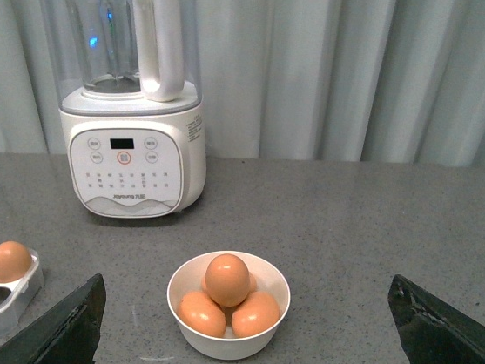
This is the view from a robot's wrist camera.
Approach-axis distance from fingertips to the white bowl @ x=229, y=345, please.
Answer: 12.4 centimetres
For the white bowl @ x=229, y=345, give the up-or-down offset from the gripper's boresight in the wrist image.
Answer: down by 18.6 centimetres
